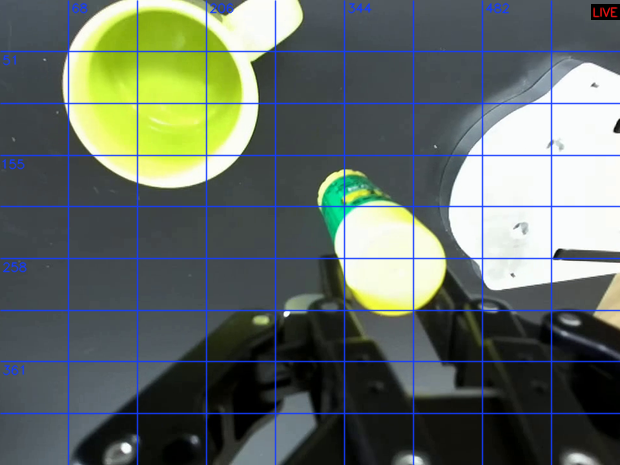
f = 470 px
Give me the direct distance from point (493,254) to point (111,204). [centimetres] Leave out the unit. 30.7
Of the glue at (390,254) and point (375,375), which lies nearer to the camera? point (375,375)
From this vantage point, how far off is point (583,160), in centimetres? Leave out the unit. 37.4
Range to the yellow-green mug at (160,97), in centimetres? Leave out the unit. 30.2
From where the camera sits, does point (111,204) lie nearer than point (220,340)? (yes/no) no
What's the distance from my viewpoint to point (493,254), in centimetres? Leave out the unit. 40.3
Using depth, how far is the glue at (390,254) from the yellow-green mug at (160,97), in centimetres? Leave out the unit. 21.9
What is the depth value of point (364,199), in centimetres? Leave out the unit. 18.1
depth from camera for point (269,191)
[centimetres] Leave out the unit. 35.7
